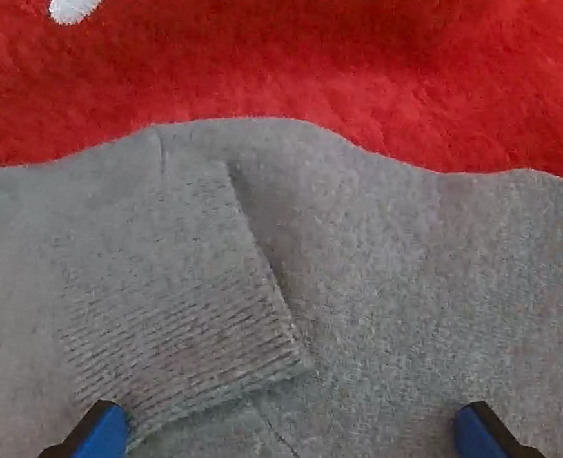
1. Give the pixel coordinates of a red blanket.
x=289, y=42
